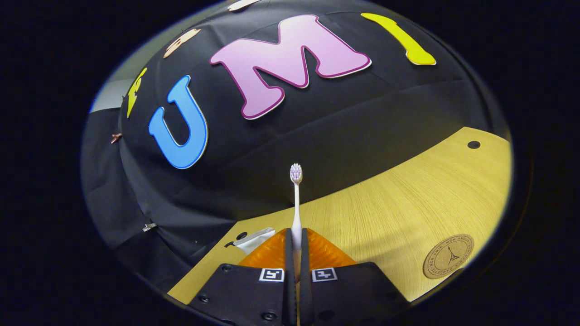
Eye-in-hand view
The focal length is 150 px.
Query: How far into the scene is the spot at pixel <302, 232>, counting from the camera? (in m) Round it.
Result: Around 0.13 metres.
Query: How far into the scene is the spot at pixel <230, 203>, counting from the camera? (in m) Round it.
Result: Around 0.52 metres.
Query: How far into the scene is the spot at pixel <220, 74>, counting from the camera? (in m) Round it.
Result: Around 0.28 metres.
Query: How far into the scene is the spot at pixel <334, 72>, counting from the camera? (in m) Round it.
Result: Around 0.26 metres.
